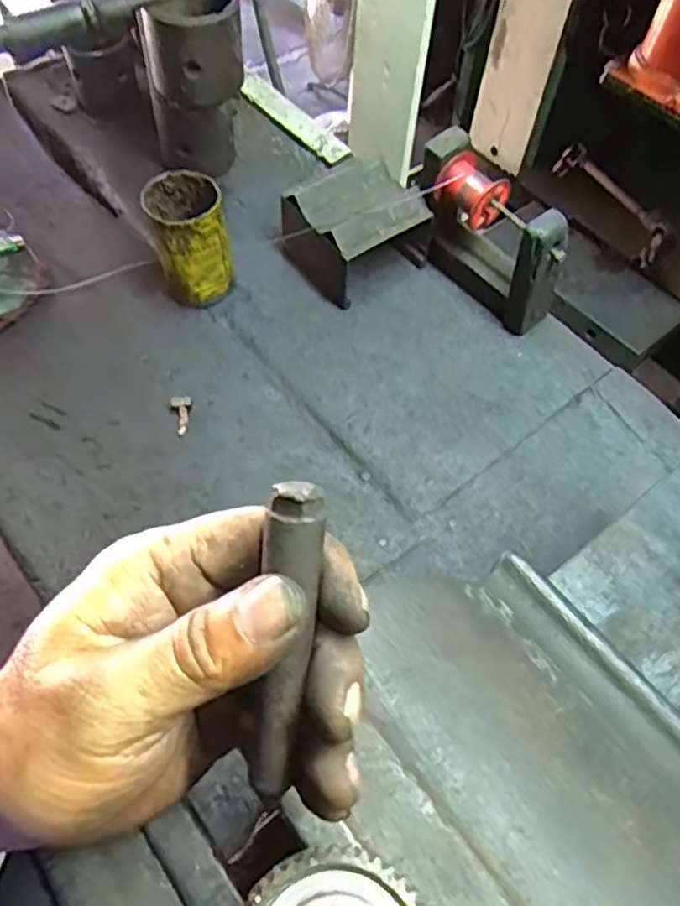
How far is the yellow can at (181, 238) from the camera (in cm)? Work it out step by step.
Edge pixels: (166, 170), (209, 305)
Actual size ≈ 14.7 cm
Size in the image = sqrt((209 - 166)^2 + (305 - 170)^2) = 142 px
Focal length ≈ 670 px
Distance = focal length * actual size / size in the image = 670 * 14.7 / 142 = 69.4 cm
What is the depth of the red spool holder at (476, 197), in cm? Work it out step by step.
Edge pixels: (417, 180), (557, 283)
Actual size ≈ 17.8 cm
Size in the image = sqrt((557 - 417)^2 + (283 - 180)^2) = 174 px
Distance = focal length * actual size / size in the image = 670 * 17.8 / 174 = 68.5 cm
